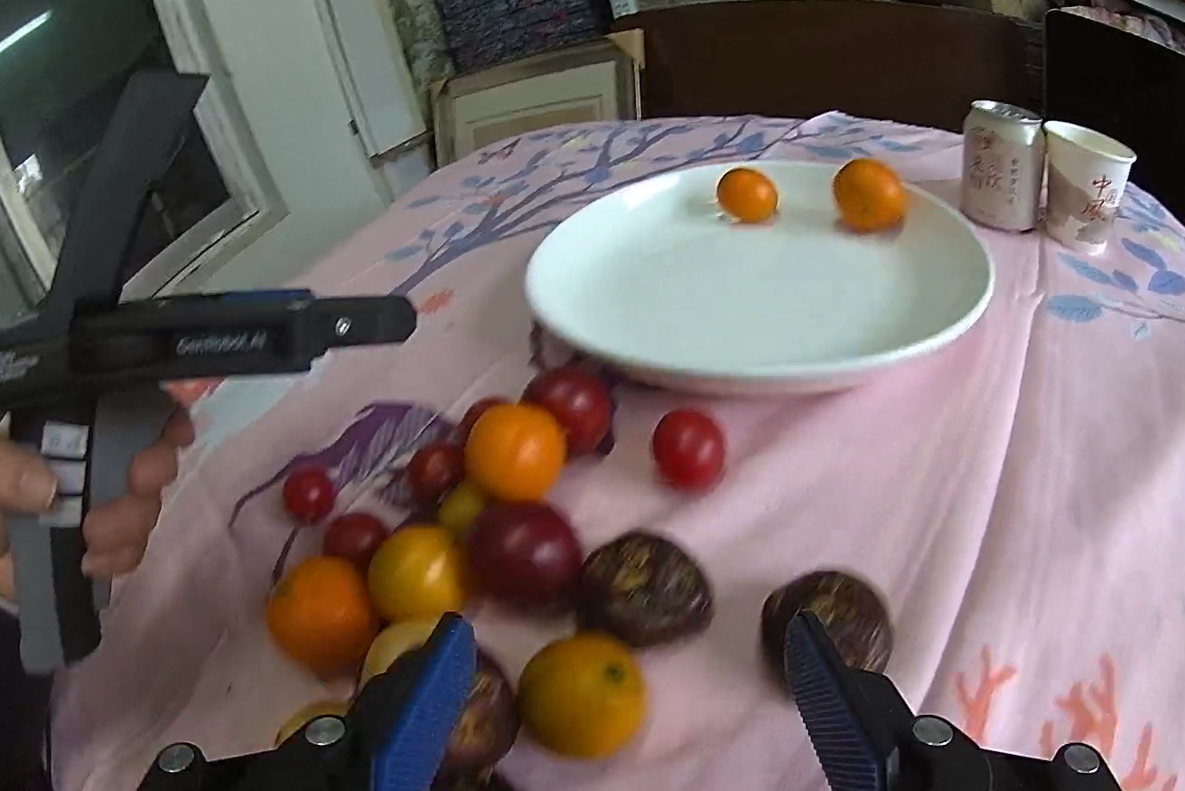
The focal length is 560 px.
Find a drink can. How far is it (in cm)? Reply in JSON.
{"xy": [1002, 177], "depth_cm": 27.9}
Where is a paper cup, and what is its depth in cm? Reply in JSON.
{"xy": [1077, 214], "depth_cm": 25.8}
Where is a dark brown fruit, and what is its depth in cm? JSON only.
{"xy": [640, 589], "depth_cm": 16.8}
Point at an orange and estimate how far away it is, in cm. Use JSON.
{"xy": [581, 692], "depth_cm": 13.7}
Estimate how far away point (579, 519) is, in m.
0.216
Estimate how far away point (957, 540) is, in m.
0.173
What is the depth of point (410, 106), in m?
1.238
